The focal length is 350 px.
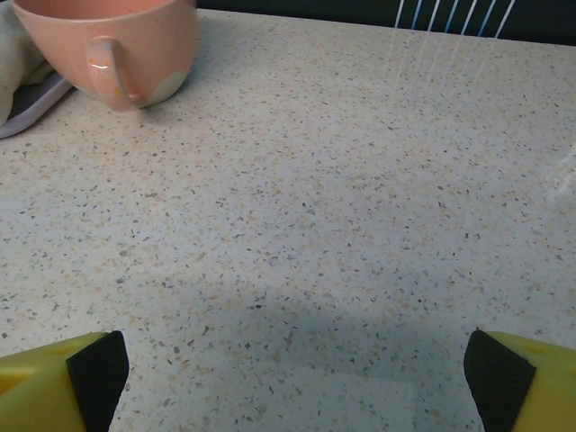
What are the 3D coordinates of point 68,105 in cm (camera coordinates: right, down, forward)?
(-17.6, -9.1, 27.8)

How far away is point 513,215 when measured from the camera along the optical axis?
220mm

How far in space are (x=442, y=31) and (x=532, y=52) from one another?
9.4 centimetres

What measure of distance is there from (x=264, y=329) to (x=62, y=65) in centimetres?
21.9

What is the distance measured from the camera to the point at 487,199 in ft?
0.748

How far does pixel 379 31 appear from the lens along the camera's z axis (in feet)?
1.246

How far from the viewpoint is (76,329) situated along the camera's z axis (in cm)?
16.7

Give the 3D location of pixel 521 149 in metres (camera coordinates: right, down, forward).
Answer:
(0.173, -0.052, 0.261)

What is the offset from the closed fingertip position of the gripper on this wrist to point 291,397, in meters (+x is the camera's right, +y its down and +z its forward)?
(-0.001, 0.042, 0.059)

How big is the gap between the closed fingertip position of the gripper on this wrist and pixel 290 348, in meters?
0.076

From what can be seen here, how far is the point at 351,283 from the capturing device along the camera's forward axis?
7.36 inches

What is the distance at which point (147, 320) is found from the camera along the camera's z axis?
0.171 meters

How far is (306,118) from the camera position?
277 mm

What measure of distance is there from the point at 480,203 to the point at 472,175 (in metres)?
0.026

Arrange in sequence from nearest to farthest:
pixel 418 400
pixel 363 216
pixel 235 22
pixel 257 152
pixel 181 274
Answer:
pixel 418 400, pixel 181 274, pixel 363 216, pixel 257 152, pixel 235 22

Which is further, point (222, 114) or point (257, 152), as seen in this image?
point (222, 114)

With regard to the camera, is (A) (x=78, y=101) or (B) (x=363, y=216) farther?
(A) (x=78, y=101)

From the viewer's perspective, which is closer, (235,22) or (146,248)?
(146,248)

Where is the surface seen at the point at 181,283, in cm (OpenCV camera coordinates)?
(-5.6, 3.4, 18.4)

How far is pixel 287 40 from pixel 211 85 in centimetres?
11.0

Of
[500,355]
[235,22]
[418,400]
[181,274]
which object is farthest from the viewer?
[235,22]

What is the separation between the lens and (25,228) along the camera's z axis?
0.203 meters

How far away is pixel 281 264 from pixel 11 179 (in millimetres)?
186

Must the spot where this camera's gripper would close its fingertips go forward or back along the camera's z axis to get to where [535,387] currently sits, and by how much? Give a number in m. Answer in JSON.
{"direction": "back", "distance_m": 0.025}

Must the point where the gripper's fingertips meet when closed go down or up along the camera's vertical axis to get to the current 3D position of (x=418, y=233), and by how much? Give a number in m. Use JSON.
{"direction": "up", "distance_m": 0.026}

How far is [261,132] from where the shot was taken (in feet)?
0.866

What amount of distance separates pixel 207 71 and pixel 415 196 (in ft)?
0.704
